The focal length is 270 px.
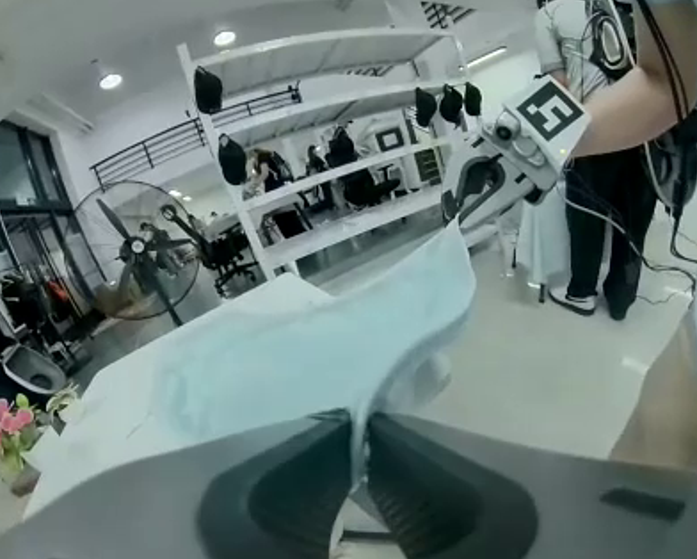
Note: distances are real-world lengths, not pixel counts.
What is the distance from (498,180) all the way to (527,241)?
118.4cm

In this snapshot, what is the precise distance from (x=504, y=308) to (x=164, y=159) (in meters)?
7.534

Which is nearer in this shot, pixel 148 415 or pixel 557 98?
pixel 557 98

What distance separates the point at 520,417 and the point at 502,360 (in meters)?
0.323

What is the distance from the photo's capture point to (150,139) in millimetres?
5322

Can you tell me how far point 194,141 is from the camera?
19.193 feet

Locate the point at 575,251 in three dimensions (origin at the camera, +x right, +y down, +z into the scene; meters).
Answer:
(1.128, -0.144, 1.097)

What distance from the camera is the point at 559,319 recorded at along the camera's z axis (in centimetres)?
119.6

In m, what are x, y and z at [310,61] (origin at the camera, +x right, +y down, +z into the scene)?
(-0.280, -1.550, 1.611)

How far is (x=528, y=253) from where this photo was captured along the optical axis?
1.205 meters

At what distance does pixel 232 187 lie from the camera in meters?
1.346

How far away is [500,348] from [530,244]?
54.0 centimetres

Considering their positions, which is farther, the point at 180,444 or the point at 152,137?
the point at 152,137

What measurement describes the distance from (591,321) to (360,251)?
1.913 metres

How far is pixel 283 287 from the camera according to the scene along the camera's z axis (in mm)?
747

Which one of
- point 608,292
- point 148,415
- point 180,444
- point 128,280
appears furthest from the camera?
point 128,280

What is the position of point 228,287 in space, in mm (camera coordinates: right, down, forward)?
(-1346, 86, 2887)

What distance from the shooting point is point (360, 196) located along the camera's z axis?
299.3 centimetres

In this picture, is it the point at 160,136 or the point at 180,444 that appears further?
the point at 160,136

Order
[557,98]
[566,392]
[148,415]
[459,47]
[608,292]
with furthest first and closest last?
[459,47]
[608,292]
[566,392]
[148,415]
[557,98]

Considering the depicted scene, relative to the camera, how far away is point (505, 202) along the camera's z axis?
10.17 inches

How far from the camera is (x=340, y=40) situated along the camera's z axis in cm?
138.7

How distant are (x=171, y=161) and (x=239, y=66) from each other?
5.947 metres
